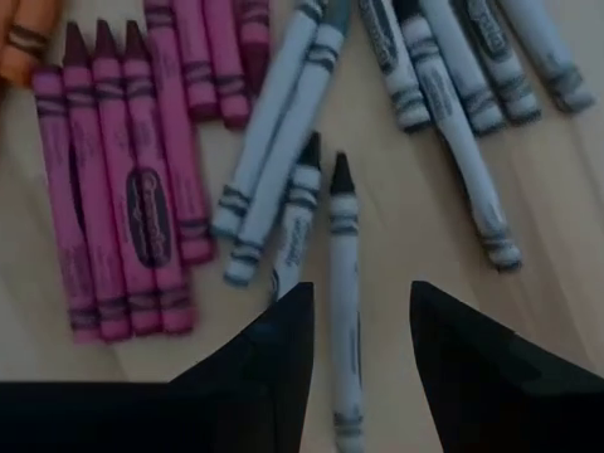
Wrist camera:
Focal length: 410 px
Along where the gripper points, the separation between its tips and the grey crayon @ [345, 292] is 1.6 centimetres.
